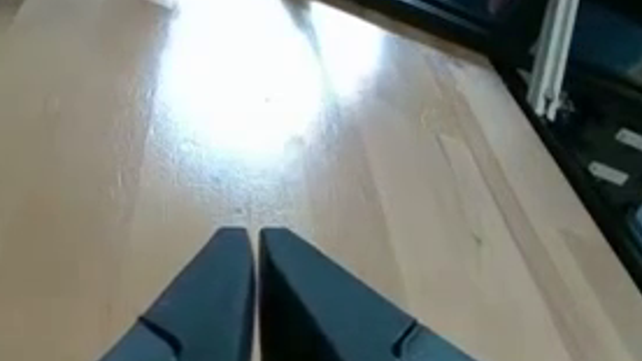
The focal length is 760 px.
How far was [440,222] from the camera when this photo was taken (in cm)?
46.6

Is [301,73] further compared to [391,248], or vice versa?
[301,73]

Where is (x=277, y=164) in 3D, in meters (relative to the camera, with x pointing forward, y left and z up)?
(0.429, 0.026, 0.009)

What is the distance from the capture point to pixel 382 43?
68.4 cm

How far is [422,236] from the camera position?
44.3 centimetres

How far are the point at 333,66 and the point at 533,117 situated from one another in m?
0.216

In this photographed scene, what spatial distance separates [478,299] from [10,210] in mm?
244

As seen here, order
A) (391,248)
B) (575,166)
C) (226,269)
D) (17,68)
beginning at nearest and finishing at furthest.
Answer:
(226,269) < (17,68) < (391,248) < (575,166)

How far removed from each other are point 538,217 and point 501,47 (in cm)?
30.3

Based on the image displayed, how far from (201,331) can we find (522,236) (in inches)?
17.86

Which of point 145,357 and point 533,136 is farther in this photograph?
point 533,136

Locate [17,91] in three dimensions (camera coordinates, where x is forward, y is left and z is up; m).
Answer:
(0.362, 0.154, 0.045)

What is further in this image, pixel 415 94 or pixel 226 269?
pixel 415 94

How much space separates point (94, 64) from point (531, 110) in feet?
1.423

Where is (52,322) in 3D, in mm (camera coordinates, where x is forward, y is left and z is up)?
(263, 97, -52)

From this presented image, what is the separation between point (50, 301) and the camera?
27.1 cm

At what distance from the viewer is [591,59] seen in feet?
2.785

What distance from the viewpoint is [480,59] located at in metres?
0.778

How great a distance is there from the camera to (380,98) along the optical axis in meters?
0.575

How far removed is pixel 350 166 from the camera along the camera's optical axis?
0.470m

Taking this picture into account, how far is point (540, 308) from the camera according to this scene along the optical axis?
0.443m

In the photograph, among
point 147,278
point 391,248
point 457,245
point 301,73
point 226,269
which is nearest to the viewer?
point 226,269
